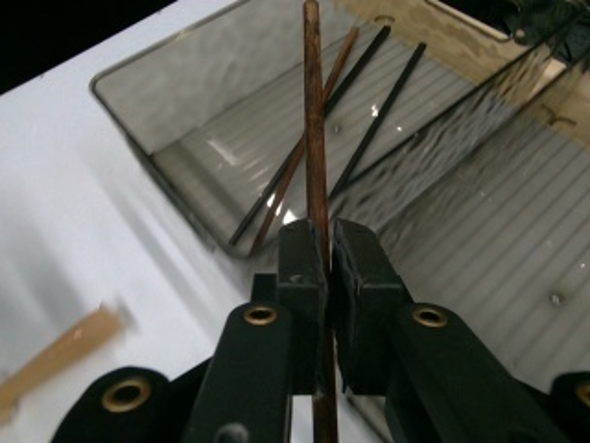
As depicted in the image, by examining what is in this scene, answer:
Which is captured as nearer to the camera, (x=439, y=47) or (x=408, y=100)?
(x=408, y=100)

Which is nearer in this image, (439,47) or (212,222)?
(212,222)

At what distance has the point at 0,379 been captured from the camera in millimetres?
222

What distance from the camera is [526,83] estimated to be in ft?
0.87

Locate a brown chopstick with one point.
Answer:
[314, 111]

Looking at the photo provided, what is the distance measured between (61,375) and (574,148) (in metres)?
0.36

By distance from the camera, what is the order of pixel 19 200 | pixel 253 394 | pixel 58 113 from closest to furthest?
pixel 253 394 < pixel 19 200 < pixel 58 113

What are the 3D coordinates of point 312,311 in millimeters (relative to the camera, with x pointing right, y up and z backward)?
(3, -16, -72)

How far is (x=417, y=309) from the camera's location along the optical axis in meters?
0.07

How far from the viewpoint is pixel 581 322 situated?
222 millimetres

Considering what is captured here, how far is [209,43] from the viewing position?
0.874ft

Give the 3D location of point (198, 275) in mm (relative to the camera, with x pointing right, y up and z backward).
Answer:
(-61, -34, -249)

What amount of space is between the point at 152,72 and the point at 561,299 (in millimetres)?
279

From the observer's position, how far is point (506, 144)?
0.24 m

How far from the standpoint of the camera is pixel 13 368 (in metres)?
0.23

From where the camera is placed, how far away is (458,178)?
0.21m

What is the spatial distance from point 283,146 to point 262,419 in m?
0.26

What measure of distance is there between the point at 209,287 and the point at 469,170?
163 mm
